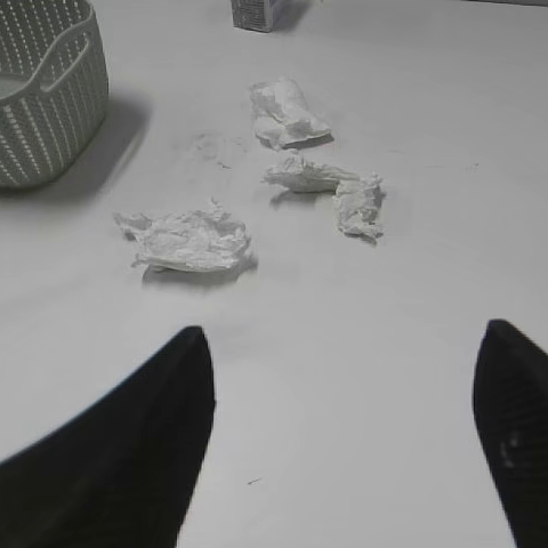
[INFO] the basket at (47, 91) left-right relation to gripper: left
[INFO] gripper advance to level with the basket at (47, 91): 28.7 cm
